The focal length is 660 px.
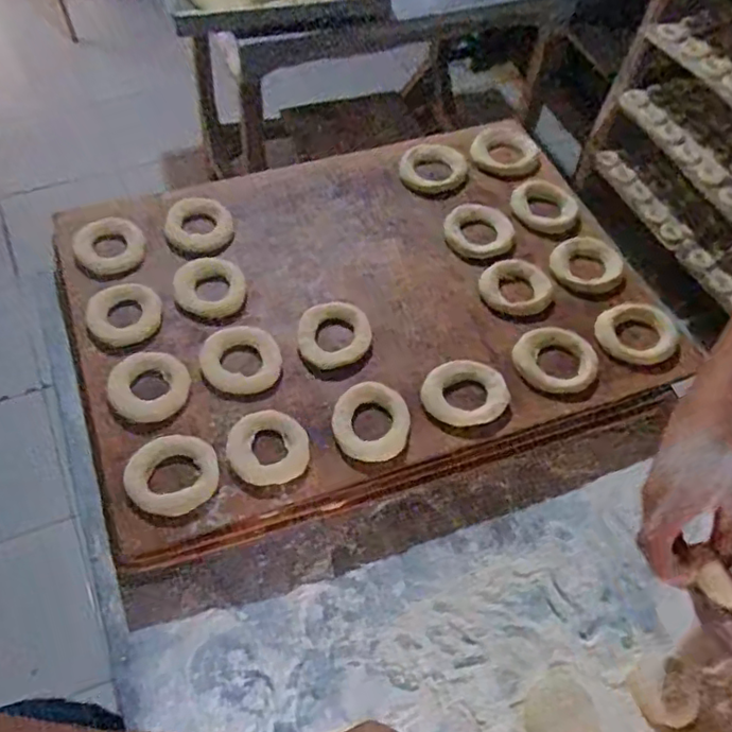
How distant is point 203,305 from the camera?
69.2 centimetres

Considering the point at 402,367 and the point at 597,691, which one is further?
the point at 402,367

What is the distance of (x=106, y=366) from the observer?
0.646 metres

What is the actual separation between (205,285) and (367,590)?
35.5 cm

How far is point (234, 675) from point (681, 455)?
1.304ft

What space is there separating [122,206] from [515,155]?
1.569ft

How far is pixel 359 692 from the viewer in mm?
531

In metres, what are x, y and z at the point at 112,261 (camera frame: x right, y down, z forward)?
(-0.273, -0.111, 0.705)

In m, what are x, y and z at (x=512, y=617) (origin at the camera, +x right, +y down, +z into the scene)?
(0.130, 0.225, 0.574)

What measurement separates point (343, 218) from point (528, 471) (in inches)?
13.86

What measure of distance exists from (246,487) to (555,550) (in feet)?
0.964

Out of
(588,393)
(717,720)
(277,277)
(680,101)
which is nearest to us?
(717,720)

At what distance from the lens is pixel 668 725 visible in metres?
0.525

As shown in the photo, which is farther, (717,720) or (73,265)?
(73,265)

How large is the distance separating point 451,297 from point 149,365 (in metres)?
0.325

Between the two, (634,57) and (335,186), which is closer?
(335,186)

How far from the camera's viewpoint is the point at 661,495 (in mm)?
483

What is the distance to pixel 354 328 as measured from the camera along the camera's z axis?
66.7 cm

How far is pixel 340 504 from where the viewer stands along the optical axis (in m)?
0.620

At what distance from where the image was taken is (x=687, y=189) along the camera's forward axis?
1738 millimetres

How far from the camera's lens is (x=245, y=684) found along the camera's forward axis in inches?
20.75

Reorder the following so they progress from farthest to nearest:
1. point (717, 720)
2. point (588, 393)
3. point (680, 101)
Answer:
point (680, 101) → point (588, 393) → point (717, 720)

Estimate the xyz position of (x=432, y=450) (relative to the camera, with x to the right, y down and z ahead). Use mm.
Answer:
(60, 78, 602)
